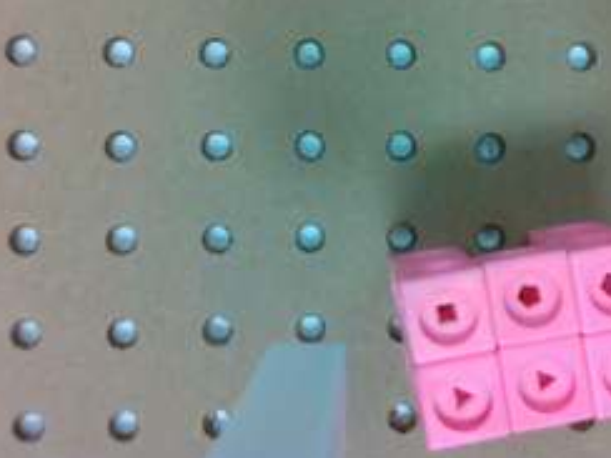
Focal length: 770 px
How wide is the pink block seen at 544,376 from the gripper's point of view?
roughly 1.8 cm
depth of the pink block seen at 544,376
roughly 17.8 cm
